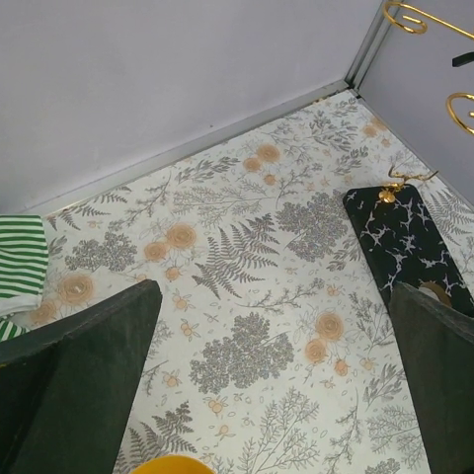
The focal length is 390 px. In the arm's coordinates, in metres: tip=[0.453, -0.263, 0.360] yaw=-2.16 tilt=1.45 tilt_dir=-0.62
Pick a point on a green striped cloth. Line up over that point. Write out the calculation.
Green striped cloth: pixel (4, 247)
Where the gripper would land: (196, 417)
Offset right in the image ~ -0.244 m
Offset up in the image ~ 0.171 m
Image right, in the arm's axes = (cos(yaw), sin(yaw)) = (cos(-2.16), sin(-2.16)) = (-0.556, -0.831)
Image up, in the arm's axes = (-sin(yaw), cos(yaw)) = (0.831, -0.556)
Move = offset right * image right + offset up * image up = -0.244 * (-0.556, -0.831) + 0.171 * (0.831, -0.556) = (0.278, 0.108) m
Goal = tip + move = (0.453, -0.263) + (0.278, 0.108) = (0.731, -0.155) m
Length of the move = sqrt(0.278**2 + 0.108**2) = 0.298 m
Lined up before the move (within 0.02 m)? 0.298 >= 0.02, so no
